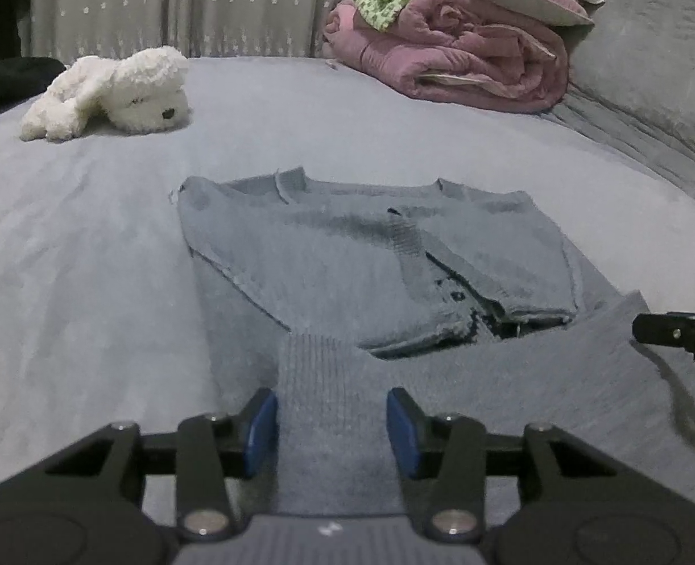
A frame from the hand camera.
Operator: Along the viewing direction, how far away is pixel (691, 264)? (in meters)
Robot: Somewhere near 0.390 meters.
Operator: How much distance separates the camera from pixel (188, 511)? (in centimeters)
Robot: I'd say 6.1 centimeters.
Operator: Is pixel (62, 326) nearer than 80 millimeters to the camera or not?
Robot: no
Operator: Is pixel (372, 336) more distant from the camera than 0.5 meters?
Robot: no
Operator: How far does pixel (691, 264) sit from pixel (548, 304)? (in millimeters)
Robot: That's roughly 324 millimeters.
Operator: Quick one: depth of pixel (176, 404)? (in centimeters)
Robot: Maybe 16.8 centimeters.
